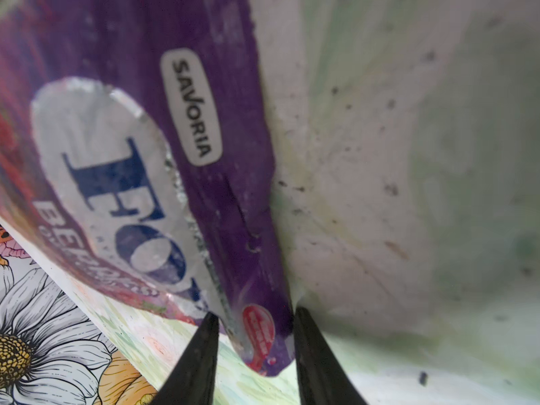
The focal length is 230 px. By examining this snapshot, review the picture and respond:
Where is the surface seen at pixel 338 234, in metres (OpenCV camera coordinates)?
(0.019, 0.008, 0.067)

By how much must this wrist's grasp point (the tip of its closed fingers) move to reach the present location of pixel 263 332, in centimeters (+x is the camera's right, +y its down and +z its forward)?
(0.3, -0.4, -1.2)

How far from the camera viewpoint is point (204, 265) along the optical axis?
0.208ft

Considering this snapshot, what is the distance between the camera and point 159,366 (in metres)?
0.321

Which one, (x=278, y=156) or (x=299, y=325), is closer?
(x=278, y=156)

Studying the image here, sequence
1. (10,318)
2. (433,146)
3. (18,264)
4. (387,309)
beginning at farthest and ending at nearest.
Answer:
1. (18,264)
2. (10,318)
3. (387,309)
4. (433,146)

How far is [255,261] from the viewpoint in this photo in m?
0.071

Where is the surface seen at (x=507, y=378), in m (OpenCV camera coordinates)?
(0.063, 0.044, 0.066)

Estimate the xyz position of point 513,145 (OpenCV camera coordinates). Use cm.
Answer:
(4.2, -0.9, 4.1)

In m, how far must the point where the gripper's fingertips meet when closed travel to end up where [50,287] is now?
0.615

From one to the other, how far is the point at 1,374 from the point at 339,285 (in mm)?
648

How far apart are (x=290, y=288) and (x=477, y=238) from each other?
5.9cm

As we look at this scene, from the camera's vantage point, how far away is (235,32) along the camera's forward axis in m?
0.047

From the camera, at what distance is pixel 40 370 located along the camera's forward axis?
1.366ft

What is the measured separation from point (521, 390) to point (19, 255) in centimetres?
73.0

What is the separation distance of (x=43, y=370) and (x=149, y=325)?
1.315 ft

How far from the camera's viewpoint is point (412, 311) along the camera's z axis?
0.226 ft

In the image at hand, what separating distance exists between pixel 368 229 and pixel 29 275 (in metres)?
0.685

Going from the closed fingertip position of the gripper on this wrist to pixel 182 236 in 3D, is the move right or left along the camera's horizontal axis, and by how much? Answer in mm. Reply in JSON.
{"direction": "left", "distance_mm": 17}

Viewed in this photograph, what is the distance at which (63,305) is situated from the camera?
472 mm

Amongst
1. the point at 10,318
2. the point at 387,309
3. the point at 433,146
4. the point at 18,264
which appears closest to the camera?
the point at 433,146

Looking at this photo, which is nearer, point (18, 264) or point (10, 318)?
point (10, 318)

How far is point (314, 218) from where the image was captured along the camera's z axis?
0.068 m

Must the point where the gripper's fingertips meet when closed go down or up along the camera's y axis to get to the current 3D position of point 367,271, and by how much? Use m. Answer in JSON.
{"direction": "up", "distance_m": 0.029}

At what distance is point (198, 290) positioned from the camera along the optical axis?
0.234 feet
